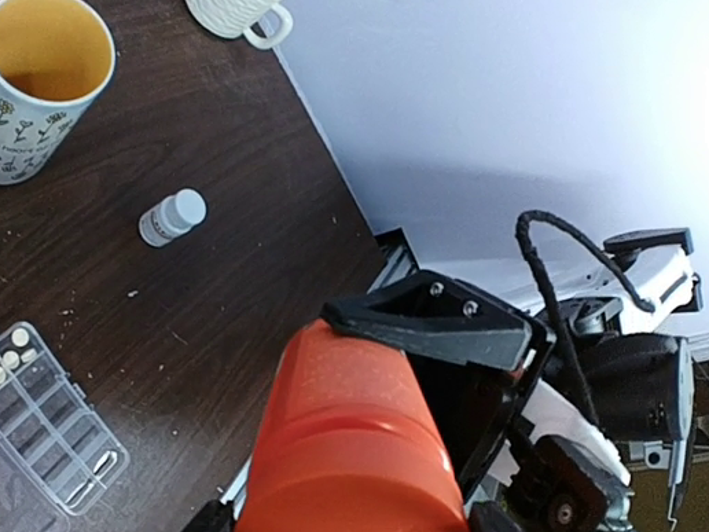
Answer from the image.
i need the depth for pixel column 352, row 24
I need it in m. Answer in JSON.
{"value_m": 0.586}
Tell me if pixel column 18, row 469 is beyond 0.5 meters from the camera. Answer in JSON.
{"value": false}
How far is pixel column 382, row 507 from where the picture was taken? I need it in m. Answer in JSON.
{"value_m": 0.080}
How far does pixel column 8, row 55 sit from pixel column 382, row 507? I need it in m. Answer in JSON.
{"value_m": 0.336}
Which is nearer in depth, pixel column 344, row 157 or pixel column 390, row 325? Answer in JSON.
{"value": "pixel column 390, row 325"}
